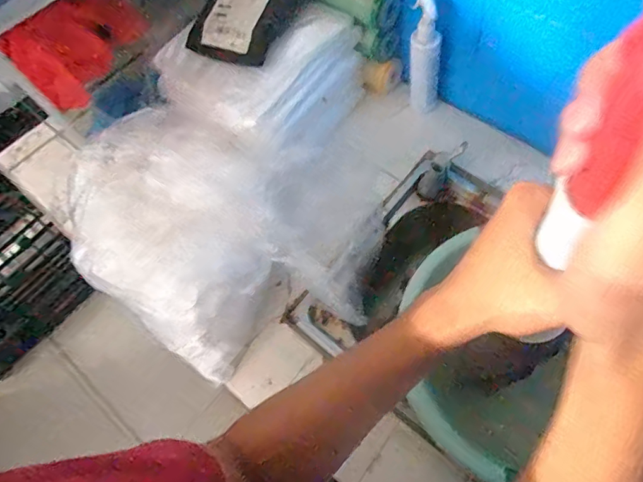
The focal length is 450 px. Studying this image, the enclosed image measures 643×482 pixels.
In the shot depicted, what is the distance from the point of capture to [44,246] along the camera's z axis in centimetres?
178.2

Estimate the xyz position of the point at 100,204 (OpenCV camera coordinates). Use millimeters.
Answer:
(-302, -53, 664)

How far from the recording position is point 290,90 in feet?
2.281

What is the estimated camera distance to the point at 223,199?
0.625 meters

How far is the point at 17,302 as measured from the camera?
1763 millimetres

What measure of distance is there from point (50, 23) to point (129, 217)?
0.300 meters

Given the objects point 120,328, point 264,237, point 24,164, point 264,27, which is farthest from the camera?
point 120,328

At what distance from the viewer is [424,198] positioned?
760 millimetres

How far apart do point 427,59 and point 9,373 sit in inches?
69.15

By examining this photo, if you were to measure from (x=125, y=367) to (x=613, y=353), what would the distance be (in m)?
1.844

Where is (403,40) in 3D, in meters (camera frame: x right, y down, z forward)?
(0.147, -0.360, 0.763)

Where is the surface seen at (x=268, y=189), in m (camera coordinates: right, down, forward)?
(-0.072, -0.075, 0.643)

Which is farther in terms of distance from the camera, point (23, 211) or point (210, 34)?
point (23, 211)

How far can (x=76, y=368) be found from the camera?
175.2 cm

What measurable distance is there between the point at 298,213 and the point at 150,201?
0.648 ft

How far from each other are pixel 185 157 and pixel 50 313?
4.580 feet

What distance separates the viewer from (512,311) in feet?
0.794

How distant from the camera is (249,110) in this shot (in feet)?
2.215

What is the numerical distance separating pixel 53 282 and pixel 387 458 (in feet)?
5.164

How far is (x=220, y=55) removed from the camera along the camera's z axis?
70.9cm

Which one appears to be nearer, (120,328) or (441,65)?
(441,65)

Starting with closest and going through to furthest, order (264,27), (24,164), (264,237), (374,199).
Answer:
(264,237) < (264,27) < (374,199) < (24,164)

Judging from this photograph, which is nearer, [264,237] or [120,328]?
[264,237]
